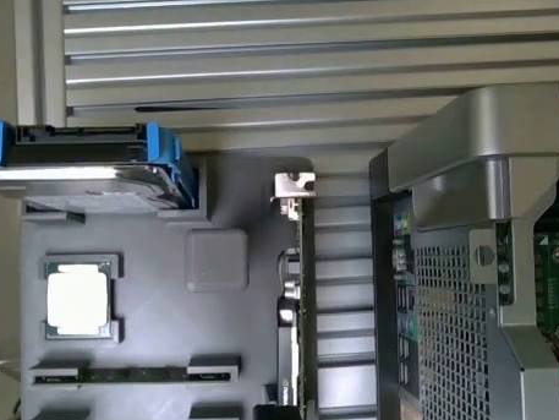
> How much farther away does the spot at (428, 83) sit than the memory stick seen at (137, 372)? (in inches) Just the number.
2.4
> How far does the processor chip seen at (78, 300) lie from the point of view of this shot? (in inches) Just the number.
12.7
> distance camera the grey parts holder seen at (217, 205)
(in inches) Just the number.
14.0
> Straight-line distance, the perforated case wall seen at (449, 333) to the grey parts holder seen at (217, 205)? (in inches) Just the number.
7.1
> Find out if the gpu seen at (299, 296) is farther than 5 inches from the camera
yes
> What's the depth of the blue caddy seen at (45, 162) in this frame? (in inches) Just the number.
7.9
> Say the depth of the spot at (333, 97). (in inches) Just the number.
15.0
> Which one is less deep in the scene, the spot at (108, 97) or the perforated case wall seen at (449, 333)?
perforated case wall seen at (449, 333)
